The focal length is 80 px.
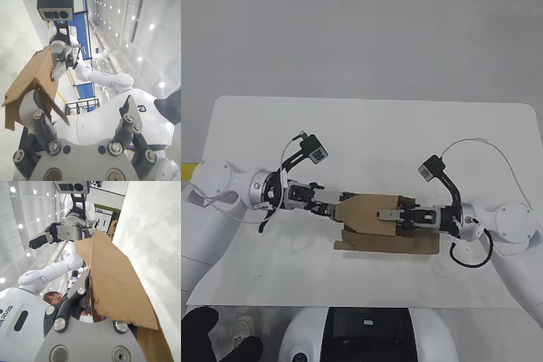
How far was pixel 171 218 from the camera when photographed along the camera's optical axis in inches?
6.63

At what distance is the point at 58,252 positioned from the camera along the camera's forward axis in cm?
627.1

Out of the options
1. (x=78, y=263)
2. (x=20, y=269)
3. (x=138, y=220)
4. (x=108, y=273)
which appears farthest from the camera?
(x=20, y=269)

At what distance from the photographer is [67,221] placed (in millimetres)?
202

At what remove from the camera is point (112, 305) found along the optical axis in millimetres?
63

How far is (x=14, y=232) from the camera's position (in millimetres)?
3712

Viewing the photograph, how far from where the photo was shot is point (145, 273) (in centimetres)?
25.3

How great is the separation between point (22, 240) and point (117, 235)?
548.2 cm

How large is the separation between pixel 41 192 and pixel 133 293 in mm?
7109

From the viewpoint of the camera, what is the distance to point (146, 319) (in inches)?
2.73

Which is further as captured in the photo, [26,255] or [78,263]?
[26,255]

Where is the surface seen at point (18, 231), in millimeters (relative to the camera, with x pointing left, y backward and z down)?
(3654, -3916, -2022)

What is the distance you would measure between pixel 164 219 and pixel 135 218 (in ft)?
0.506

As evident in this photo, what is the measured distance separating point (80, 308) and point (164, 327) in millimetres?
230

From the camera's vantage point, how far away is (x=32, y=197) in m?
3.978

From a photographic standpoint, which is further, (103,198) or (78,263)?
(103,198)

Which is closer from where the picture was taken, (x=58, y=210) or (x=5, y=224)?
(x=5, y=224)

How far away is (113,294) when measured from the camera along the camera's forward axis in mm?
68

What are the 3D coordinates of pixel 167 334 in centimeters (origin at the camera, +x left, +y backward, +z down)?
(-17.6, -16.6, 14.4)

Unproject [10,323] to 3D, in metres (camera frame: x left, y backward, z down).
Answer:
(0.262, -0.256, 0.173)

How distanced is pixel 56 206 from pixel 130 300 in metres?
8.142

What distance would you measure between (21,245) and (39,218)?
2.066m

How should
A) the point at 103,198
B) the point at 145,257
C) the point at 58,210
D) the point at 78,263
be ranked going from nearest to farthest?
the point at 145,257
the point at 78,263
the point at 103,198
the point at 58,210
